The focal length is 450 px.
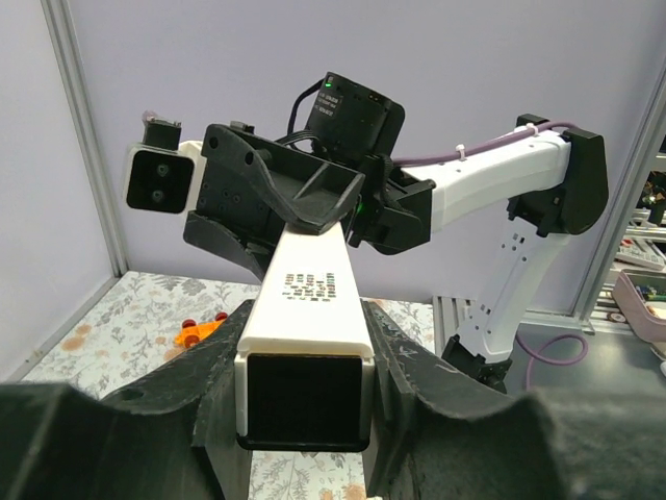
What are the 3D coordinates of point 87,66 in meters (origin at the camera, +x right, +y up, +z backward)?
(-0.471, 0.353, -0.842)

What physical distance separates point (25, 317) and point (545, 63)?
100.0cm

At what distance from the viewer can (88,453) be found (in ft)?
0.122

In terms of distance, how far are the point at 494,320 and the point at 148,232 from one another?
0.776 m

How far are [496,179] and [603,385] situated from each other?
0.544 m

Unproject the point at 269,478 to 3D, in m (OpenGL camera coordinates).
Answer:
(-0.089, -0.315, -0.608)

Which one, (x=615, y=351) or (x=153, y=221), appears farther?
(x=153, y=221)

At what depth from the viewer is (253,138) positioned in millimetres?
267

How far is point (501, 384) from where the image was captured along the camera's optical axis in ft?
2.031

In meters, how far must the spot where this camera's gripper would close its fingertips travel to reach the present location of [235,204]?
0.156

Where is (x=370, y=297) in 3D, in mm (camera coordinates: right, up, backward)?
(84, -106, -1002)

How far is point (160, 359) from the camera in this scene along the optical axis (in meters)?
0.799

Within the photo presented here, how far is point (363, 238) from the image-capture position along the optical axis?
0.373 m

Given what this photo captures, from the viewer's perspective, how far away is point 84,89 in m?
0.862

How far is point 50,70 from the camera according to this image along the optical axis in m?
0.801

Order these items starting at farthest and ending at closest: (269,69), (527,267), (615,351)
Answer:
(615,351) > (269,69) > (527,267)

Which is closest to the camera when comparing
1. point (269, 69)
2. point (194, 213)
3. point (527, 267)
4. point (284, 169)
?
point (284, 169)

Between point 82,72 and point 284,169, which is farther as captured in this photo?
point 82,72

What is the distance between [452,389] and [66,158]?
3.202 feet

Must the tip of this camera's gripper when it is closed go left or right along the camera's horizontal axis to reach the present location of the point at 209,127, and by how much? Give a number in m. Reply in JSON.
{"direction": "left", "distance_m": 0.069}

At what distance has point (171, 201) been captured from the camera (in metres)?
0.308

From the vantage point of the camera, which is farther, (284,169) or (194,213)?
(194,213)

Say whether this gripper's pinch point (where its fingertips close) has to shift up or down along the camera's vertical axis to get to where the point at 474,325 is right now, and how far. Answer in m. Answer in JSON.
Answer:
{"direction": "down", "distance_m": 0.081}

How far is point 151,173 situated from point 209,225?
0.198 feet

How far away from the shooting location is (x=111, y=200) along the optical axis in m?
0.980

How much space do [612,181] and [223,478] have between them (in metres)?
0.909

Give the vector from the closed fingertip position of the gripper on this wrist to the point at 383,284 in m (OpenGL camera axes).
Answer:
(0.116, -0.056, -0.834)
